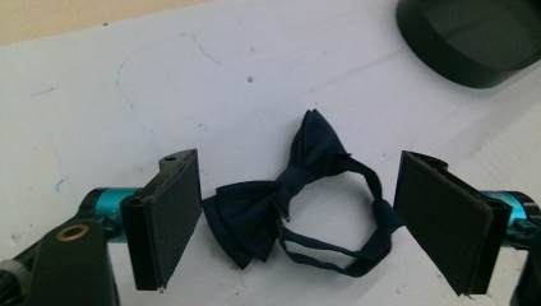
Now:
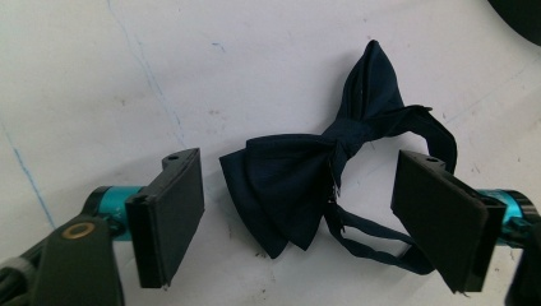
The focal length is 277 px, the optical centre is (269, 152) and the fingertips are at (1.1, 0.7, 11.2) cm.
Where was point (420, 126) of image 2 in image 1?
[352, 167]
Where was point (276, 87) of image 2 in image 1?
[243, 149]
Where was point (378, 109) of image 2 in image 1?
[315, 157]
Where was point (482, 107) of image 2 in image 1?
[420, 144]
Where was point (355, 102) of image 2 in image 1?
[296, 154]
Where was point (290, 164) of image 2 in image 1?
[249, 202]
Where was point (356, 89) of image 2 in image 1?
[298, 145]
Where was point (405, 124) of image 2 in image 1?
[339, 166]
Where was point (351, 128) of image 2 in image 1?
[293, 173]
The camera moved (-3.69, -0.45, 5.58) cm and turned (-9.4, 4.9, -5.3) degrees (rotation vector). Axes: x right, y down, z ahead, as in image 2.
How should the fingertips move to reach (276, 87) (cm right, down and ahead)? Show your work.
Match in image 1: (243, 149)
Lens distortion: small
With the camera's turn undone = (243, 149) rotated by (9.4, -4.9, 5.3) degrees = (221, 99)
Parallax in x = 221 - 276 = -55 px
Pixels from centre = 221 - 269 = -48 px
Depth = (focal length * move right - pixels from centre * move ahead) / parallax = (277 * (-3.69) - (-48) * 5.58) / (-55) = (-1022.13 - (-267.84)) / (-55) = -754.29 / (-55) = 13.7 cm
Right of the camera = (x - centre x) * depth / focal length = (276 - 269) * 13.7 / 277 = 0.3 cm
Down from the camera = (y - centre y) * depth / focal length = (87 - 152) * 13.7 / 277 = -3.2 cm
From the fingertips = (right, down, depth) - fingertips = (0.3, -3.2, 13.7) - (1.1, 0.7, 11.2) = (-0.8, -3.9, 2.5) cm
Is that point where the fingertips would close? no
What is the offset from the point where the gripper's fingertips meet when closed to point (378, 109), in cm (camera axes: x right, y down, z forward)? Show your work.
Match in image 1: (315, 157)
Lens distortion: small
With the camera's turn undone = (315, 157) rotated by (9.4, -4.9, 5.3) degrees = (293, 115)
Parallax in x = 293 - 378 = -85 px
Pixels from centre = 293 - 269 = 24 px
Depth = (focal length * move right - pixels from centre * move ahead) / parallax = (277 * (-3.69) - 24 * 5.58) / (-85) = (-1022.13 - 133.92) / (-85) = -1156.05 / (-85) = 13.6 cm
Right of the camera = (x - centre x) * depth / focal length = (378 - 269) * 13.6 / 277 = 5.4 cm
Down from the camera = (y - centre y) * depth / focal length = (109 - 152) * 13.6 / 277 = -2.1 cm
From the fingertips = (right, down, depth) - fingertips = (5.4, -2.1, 13.6) - (1.1, 0.7, 11.2) = (4.3, -2.8, 2.4) cm
Is that point where the fingertips would close? no
